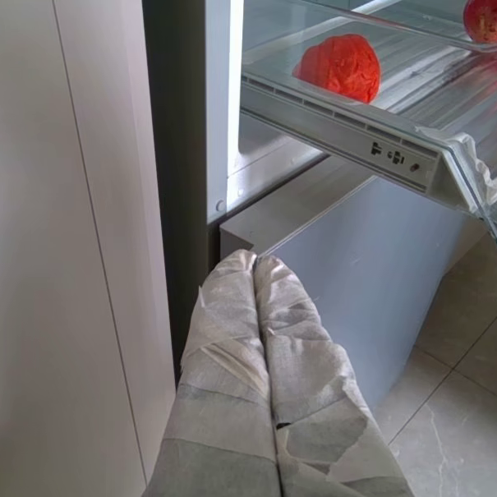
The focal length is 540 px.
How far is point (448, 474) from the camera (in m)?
1.158
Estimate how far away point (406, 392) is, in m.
1.305
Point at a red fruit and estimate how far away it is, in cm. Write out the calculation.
Pixel: (338, 66)
Edges: (308, 49), (380, 76)
Apparent span = √((380 − 308)² + (76 − 49)²) = 77 px
Physical span ≈ 6.9 cm
Depth = focal length × physical span ÷ apparent span = 540 × 6.9 ÷ 77 = 48.4 cm
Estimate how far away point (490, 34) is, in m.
0.606
